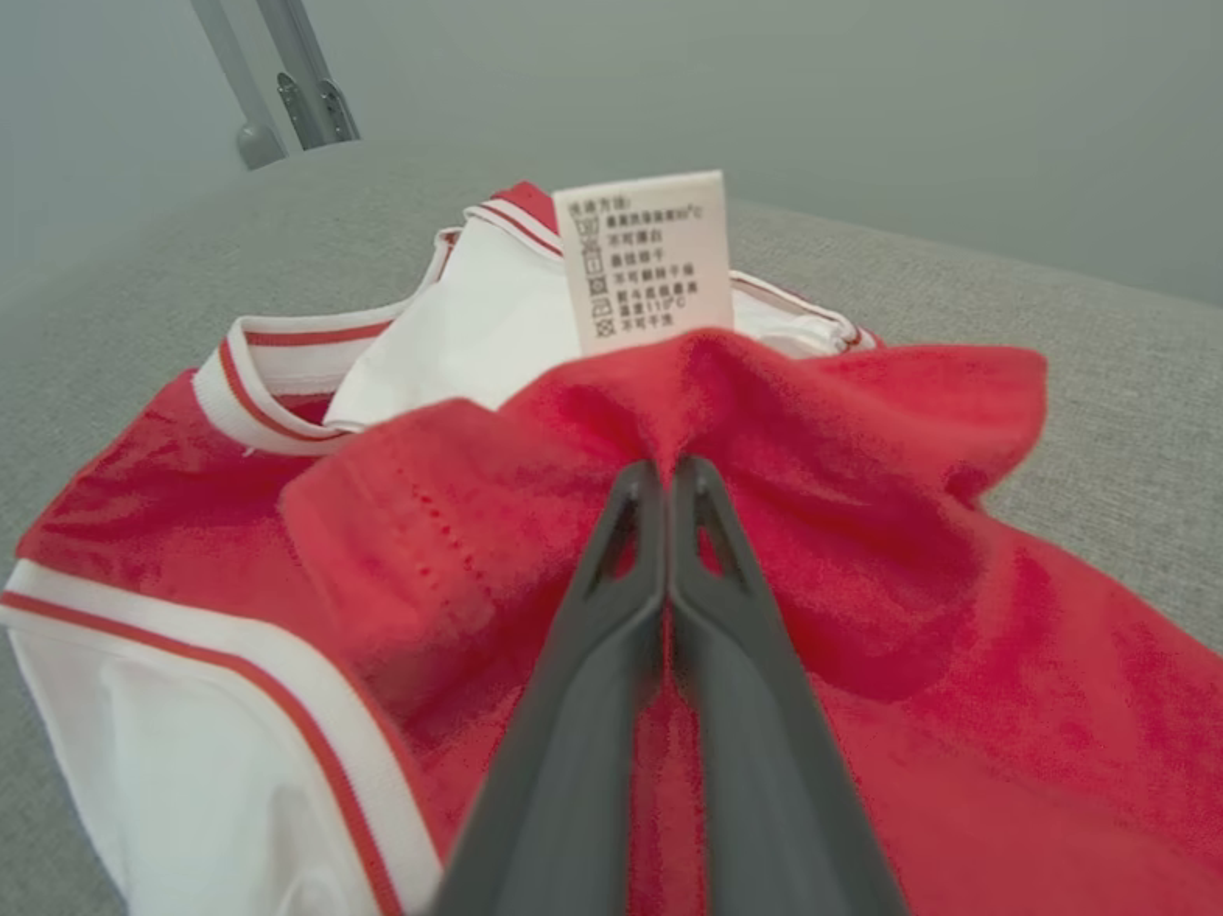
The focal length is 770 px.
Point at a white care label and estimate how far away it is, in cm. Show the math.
Location: (643, 257)
Edge pixels: (566, 274), (728, 247)
Size in the image = √((728 - 566)² + (274 - 247)²) = 164 px
True size ≈ 2.6 cm
Depth = focal length · true size / size in the image = 770 · 2.6 / 164 = 12.2 cm
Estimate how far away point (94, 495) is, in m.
0.192
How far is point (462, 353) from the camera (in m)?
0.231
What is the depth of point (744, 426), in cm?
11.5
